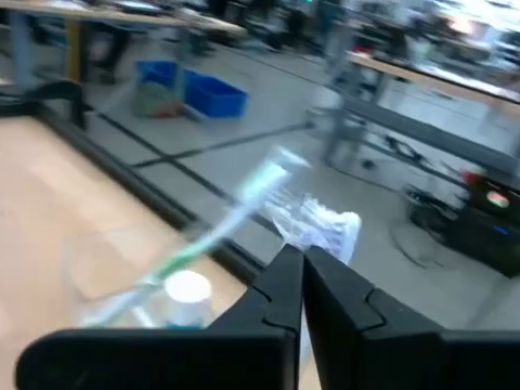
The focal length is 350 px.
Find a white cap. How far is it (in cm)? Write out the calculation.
Location: (189, 286)
Edge pixels: (169, 299), (209, 299)
Size in pixels = 209 - 169 = 40 px
True size ≈ 2.1 cm
Distance from the camera = focal length × true size / size in pixels = 350 × 2.1 / 40 = 18.4 cm
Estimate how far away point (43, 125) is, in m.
0.521
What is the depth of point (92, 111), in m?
2.697
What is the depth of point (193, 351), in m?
0.035
